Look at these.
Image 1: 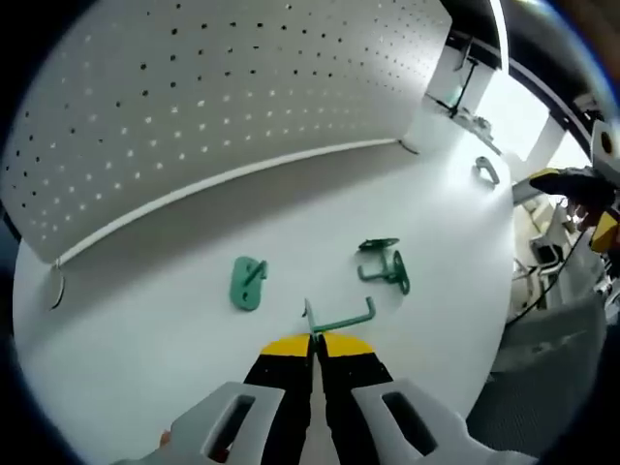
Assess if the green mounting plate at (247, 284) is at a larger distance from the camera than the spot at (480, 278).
no
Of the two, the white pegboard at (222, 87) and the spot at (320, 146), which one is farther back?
the spot at (320, 146)
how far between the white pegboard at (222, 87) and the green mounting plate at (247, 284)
0.18 m
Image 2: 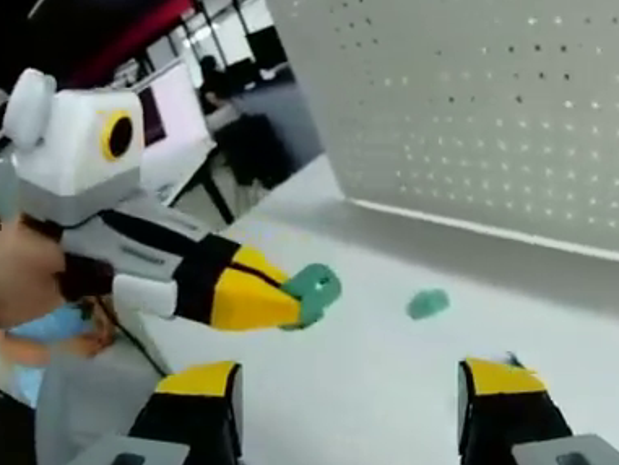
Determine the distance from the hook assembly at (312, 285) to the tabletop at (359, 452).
0.19 m
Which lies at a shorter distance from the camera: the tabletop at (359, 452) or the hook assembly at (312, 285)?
the hook assembly
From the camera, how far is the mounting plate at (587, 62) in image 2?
0.19 m
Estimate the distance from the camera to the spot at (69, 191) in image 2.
0.13 m
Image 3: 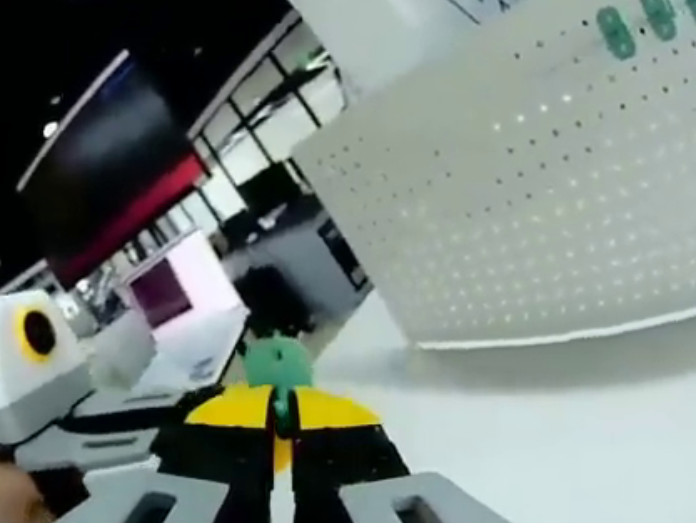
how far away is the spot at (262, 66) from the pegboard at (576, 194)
4.43 m
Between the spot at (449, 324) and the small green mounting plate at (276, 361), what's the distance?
0.42 m
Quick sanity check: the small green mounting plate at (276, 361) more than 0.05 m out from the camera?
yes
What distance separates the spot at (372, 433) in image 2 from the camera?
0.27 m
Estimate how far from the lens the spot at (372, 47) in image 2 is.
0.35 m
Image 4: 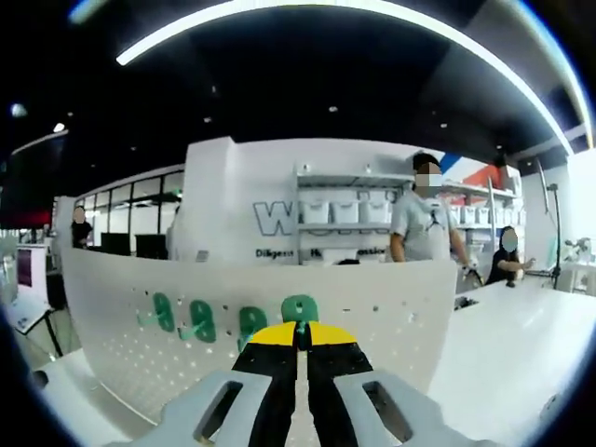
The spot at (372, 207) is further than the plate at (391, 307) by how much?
1.86 m
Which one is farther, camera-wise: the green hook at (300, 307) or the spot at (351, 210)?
the spot at (351, 210)
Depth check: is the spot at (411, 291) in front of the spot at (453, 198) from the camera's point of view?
yes
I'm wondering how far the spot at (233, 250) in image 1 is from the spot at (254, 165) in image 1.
0.12 m
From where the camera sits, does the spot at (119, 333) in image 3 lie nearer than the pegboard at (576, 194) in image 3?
no
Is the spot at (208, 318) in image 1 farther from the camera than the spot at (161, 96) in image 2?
no
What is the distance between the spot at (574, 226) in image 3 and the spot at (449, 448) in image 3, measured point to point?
0.28 m
